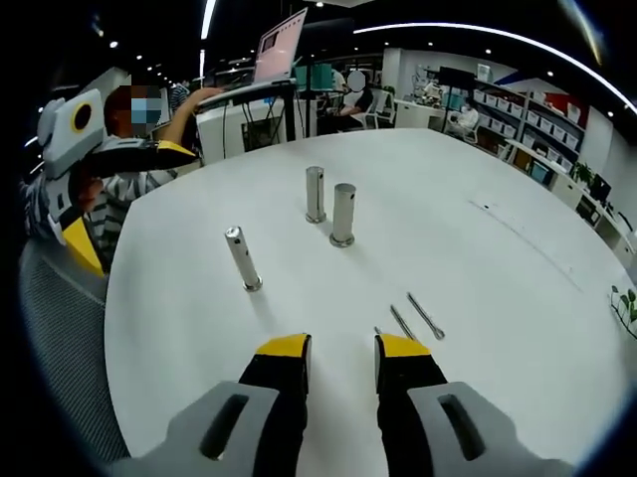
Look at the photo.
> What's the spatial distance between the cotter pins at (401, 320) and the surface at (320, 238)? A rough figure will do.
Measured in 3D, the distance from the cotter pins at (401, 320) to the surface at (320, 238) is 123 mm.
> What's the range from the camera to the cotter pins at (401, 320)? A rough figure will do.
The distance from the camera to the cotter pins at (401, 320) is 158 mm.
> how far apart the surface at (353, 380) and the surface at (281, 158)
A rough figure will do.
The actual distance between the surface at (353, 380) and the surface at (281, 158) is close to 427 mm.
> Is the surface at (281, 158) further away from the camera than the surface at (368, 266)? True or false?
True.
